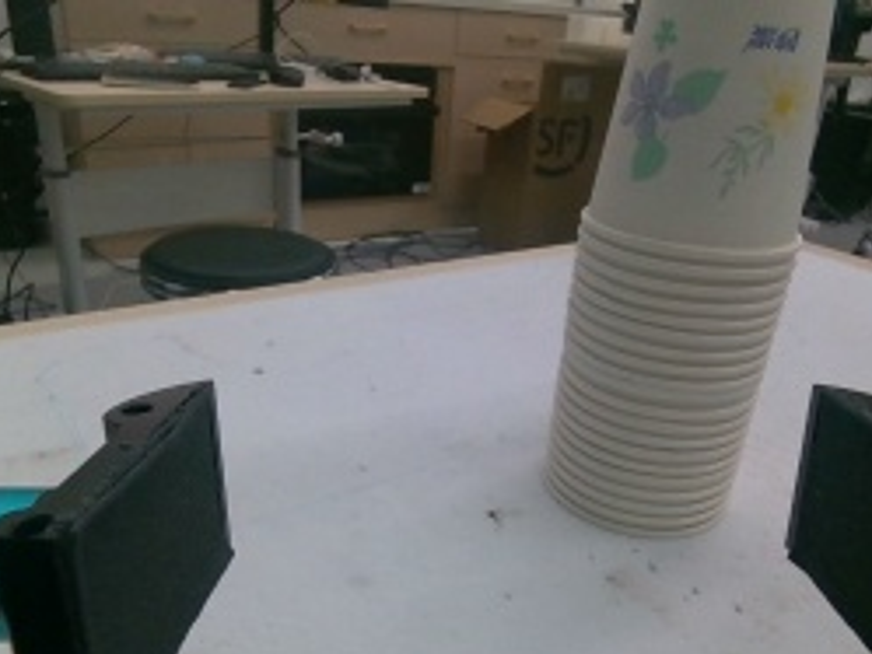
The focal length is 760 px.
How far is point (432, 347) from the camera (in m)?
0.41
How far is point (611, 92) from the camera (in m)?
2.57
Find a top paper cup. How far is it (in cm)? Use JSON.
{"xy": [702, 176], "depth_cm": 22.1}
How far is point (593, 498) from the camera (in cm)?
27.7
